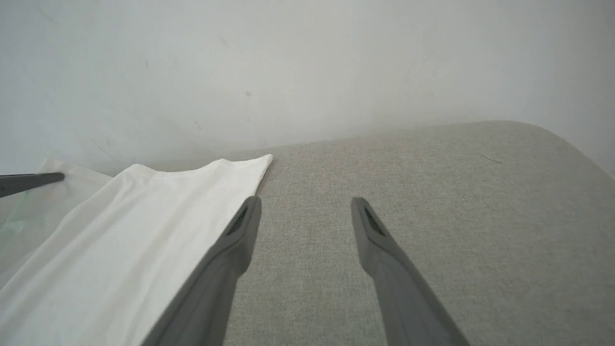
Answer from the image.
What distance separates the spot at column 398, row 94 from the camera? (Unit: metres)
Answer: 0.403m from the camera.
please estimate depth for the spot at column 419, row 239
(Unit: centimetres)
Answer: Roughly 20.2cm from the viewpoint.
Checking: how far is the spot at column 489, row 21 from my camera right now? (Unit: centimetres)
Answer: Looks like 31.6cm.
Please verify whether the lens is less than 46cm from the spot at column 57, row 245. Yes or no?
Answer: Yes
